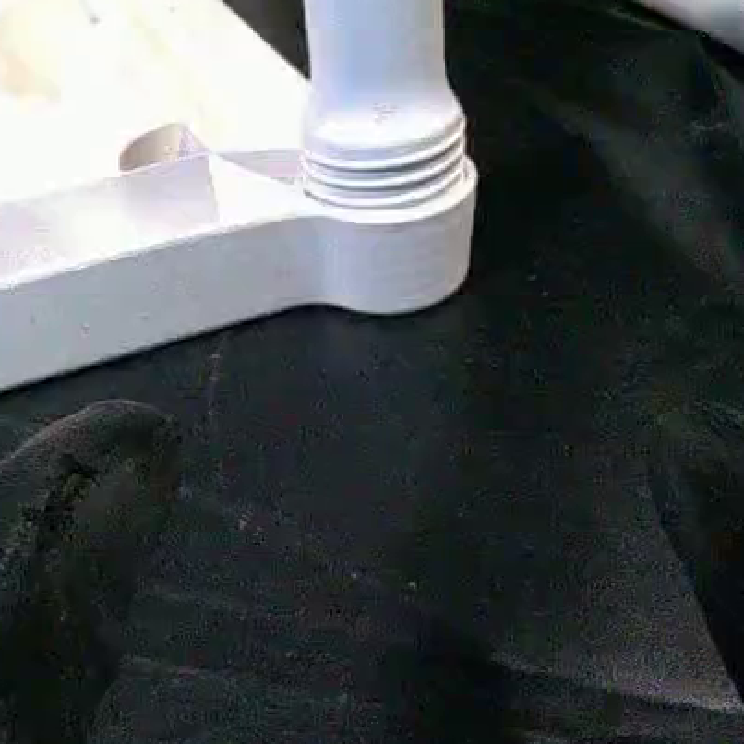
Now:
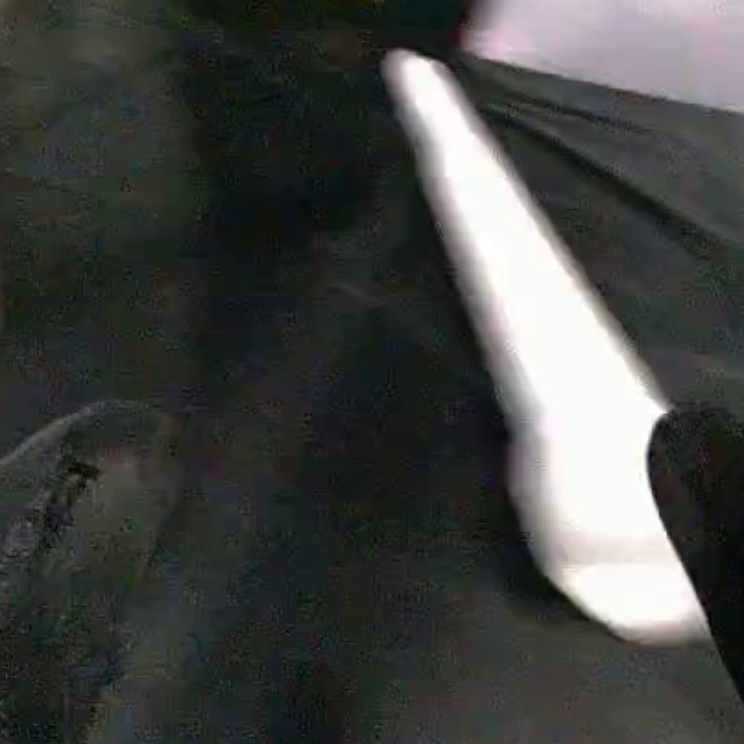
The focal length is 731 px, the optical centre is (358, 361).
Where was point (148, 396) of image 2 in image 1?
out of view
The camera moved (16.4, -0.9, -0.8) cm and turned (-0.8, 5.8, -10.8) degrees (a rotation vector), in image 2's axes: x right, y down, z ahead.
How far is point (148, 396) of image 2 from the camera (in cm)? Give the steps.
Same point in image 1: out of view, so can't triangulate
Depth by eye ≈ 23.0 cm
